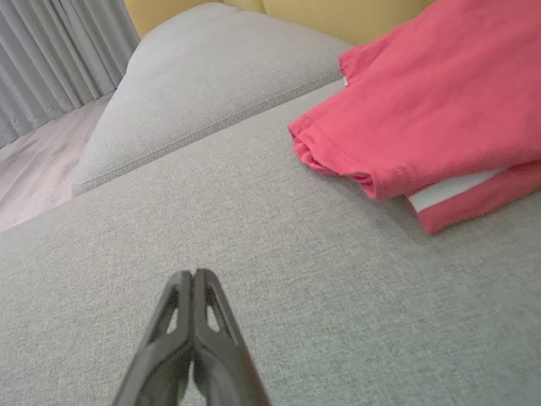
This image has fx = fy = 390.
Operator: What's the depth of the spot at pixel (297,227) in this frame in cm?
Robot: 24.4 cm.
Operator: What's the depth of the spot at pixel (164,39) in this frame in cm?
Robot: 163.8 cm.
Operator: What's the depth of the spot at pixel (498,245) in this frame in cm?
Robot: 20.0 cm.
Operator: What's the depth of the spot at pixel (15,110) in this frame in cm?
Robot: 336.8 cm.
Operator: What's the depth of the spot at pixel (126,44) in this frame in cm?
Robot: 335.7 cm.
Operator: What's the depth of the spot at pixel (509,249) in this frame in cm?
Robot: 19.7 cm.
